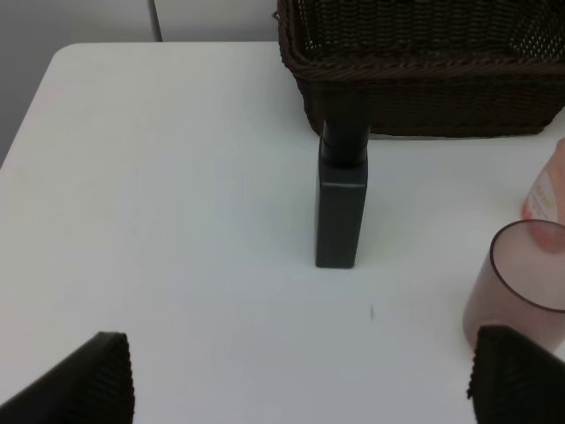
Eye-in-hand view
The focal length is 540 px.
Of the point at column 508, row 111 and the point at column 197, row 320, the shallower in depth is the point at column 197, row 320.
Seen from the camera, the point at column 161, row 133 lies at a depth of 56.1 cm.
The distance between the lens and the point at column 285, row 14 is 53.0 cm.
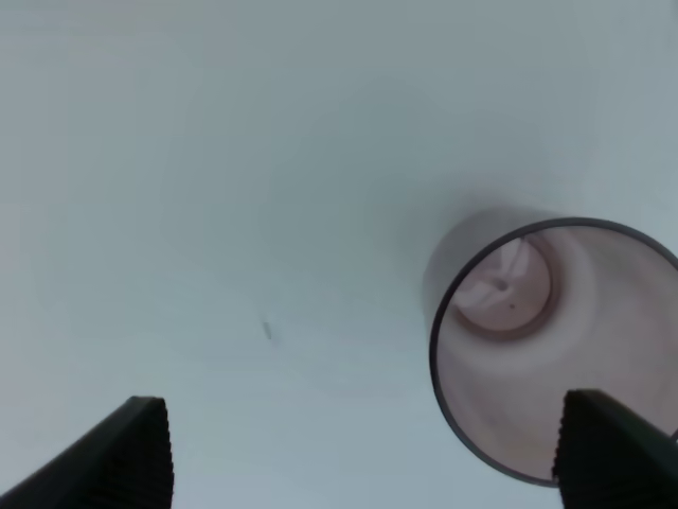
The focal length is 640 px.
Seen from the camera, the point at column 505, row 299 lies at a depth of 25.8 cm.
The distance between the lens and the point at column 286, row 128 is 25.5 cm.
